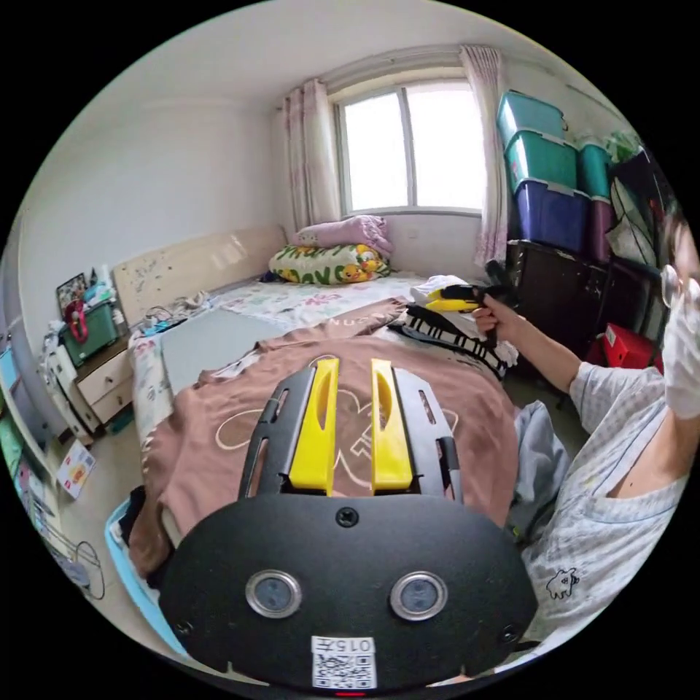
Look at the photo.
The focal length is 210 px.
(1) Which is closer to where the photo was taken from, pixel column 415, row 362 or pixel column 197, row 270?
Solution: Pixel column 415, row 362.
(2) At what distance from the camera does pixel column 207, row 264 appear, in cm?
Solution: 180 cm.
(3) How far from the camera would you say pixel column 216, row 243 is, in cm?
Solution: 181 cm.
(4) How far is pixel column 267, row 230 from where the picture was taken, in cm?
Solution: 225 cm.
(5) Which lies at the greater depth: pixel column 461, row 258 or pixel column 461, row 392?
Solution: Pixel column 461, row 258.
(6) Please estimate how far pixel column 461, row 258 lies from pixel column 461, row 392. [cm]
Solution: 176 cm.
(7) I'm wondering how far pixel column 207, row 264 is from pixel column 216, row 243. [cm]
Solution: 26 cm.
